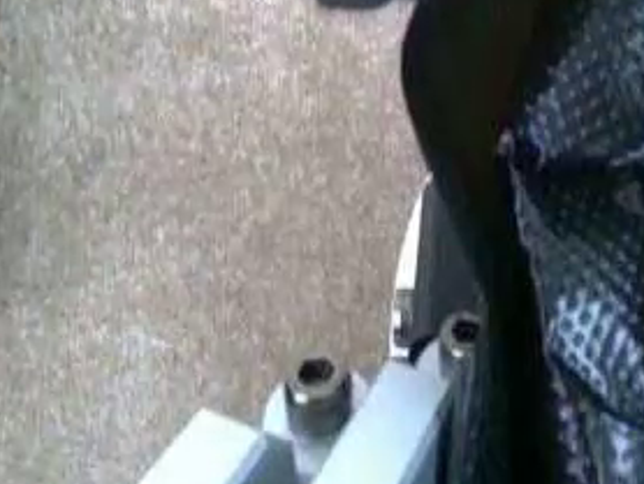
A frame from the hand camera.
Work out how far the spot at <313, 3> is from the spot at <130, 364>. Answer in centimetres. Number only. 19.5
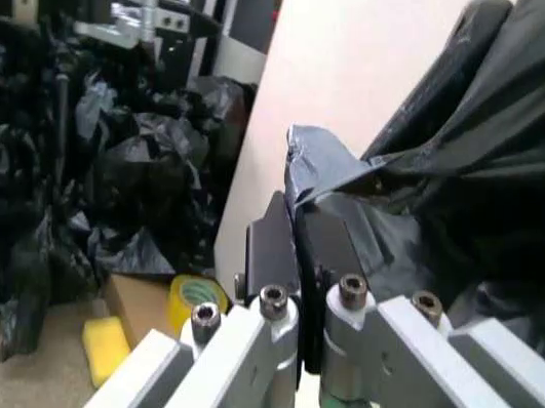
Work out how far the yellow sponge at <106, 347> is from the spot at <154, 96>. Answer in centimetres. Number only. 49.7
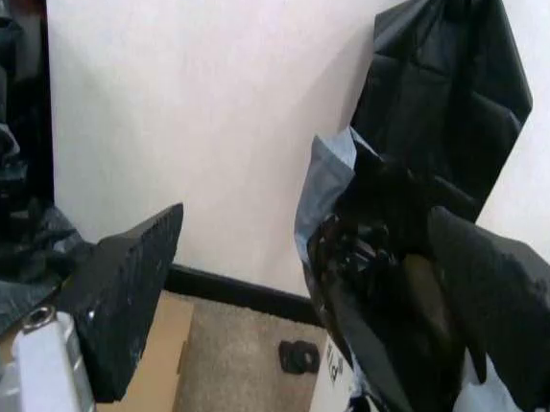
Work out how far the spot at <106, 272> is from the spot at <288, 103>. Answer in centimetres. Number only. 45.8
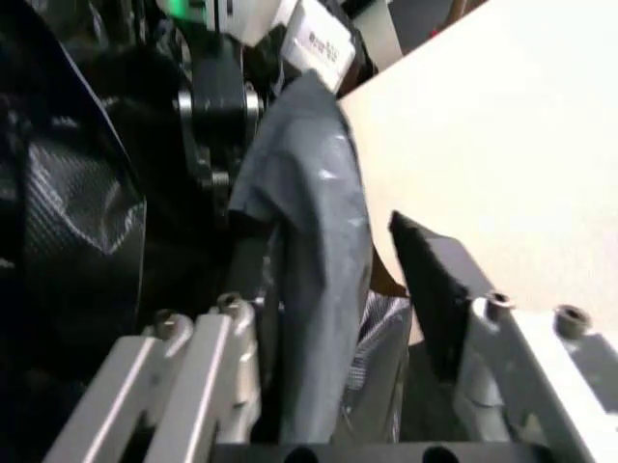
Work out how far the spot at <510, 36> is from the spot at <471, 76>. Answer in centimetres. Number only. 8.0
